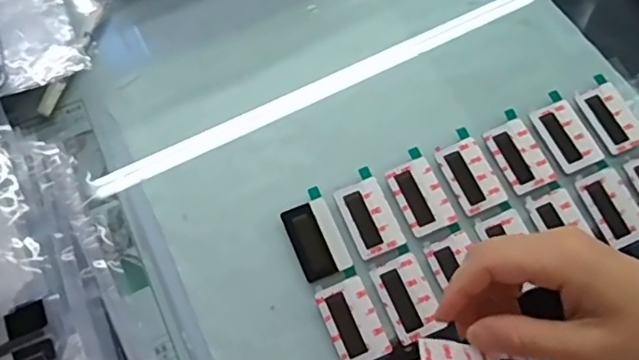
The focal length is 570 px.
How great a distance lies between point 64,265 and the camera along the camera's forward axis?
0.361 metres

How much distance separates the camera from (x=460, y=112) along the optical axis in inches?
17.38

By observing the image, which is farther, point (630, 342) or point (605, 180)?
point (605, 180)

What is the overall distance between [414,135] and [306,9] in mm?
145

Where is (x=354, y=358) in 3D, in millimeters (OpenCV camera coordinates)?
(23, 116, 373)

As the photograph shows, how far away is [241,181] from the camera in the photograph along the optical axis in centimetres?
41.5

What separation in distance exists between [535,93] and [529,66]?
0.077 ft

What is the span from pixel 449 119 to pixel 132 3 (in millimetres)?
276

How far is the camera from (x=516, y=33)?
0.463m

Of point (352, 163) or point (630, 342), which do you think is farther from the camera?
point (352, 163)

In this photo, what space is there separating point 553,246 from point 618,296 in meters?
0.035

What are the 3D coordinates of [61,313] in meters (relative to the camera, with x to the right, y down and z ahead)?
(-0.154, 0.080, 0.338)

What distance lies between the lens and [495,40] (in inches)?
18.14

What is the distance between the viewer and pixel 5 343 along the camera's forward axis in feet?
1.073

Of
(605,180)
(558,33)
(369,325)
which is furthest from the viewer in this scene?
(558,33)

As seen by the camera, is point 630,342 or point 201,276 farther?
point 201,276

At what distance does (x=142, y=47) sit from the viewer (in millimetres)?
461

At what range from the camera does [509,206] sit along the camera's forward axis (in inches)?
16.22

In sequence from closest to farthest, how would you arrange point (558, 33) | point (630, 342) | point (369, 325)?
point (630, 342) → point (369, 325) → point (558, 33)

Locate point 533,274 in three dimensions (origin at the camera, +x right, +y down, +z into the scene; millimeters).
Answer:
(107, 47, 287)

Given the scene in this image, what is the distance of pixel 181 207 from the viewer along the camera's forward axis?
41.2 cm

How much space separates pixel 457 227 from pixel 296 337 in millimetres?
136

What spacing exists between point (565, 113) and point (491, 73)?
2.50 inches
